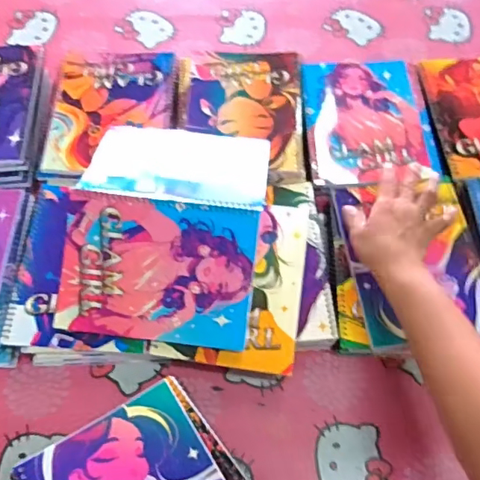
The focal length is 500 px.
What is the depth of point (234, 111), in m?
0.644
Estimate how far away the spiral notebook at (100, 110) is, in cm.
64.3
